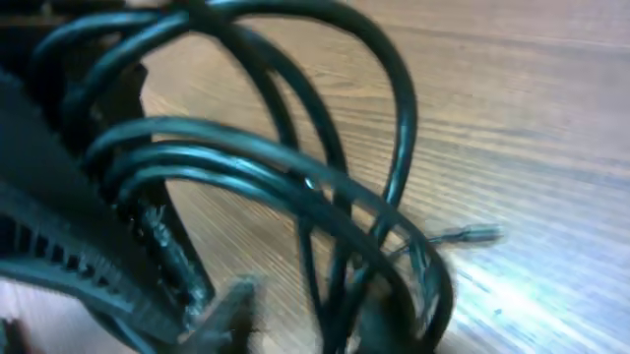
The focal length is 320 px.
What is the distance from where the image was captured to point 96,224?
0.08m

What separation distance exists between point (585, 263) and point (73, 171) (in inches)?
10.98

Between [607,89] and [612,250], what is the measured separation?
0.13 m

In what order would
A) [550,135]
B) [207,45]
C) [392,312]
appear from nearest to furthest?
1. [392,312]
2. [550,135]
3. [207,45]

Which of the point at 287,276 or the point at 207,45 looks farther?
the point at 207,45

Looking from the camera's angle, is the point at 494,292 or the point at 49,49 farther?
the point at 494,292

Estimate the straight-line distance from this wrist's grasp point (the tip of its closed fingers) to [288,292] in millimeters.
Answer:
205

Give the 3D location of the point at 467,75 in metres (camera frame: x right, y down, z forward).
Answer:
(0.151, -0.098, 0.310)

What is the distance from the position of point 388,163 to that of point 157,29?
250mm

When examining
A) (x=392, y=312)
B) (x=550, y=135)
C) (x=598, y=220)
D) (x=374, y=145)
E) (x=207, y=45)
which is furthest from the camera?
(x=207, y=45)

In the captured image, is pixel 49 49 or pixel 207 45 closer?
pixel 49 49

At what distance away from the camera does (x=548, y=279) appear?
0.21 meters

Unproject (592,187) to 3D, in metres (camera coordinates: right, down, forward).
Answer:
(0.200, 0.009, 0.227)

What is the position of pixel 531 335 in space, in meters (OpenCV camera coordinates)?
(0.141, 0.104, 0.205)

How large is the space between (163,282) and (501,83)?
0.32m

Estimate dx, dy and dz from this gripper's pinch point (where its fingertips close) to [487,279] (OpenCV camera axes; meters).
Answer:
(0.126, 0.040, 0.133)

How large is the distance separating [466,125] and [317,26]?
26.1cm

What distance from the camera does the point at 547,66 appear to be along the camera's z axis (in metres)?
0.28

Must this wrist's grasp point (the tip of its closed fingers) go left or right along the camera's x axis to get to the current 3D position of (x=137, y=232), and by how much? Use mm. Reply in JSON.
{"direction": "left", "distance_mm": 48}

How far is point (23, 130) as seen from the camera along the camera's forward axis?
69 millimetres

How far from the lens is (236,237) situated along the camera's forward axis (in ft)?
1.11

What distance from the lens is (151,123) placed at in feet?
0.29

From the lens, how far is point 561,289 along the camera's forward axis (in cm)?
20.8

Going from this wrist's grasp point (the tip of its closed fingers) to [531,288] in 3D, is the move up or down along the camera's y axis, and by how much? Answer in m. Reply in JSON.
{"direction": "down", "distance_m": 0.042}

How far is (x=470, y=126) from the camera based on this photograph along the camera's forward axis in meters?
0.28

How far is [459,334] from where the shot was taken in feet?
0.72

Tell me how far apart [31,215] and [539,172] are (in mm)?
295
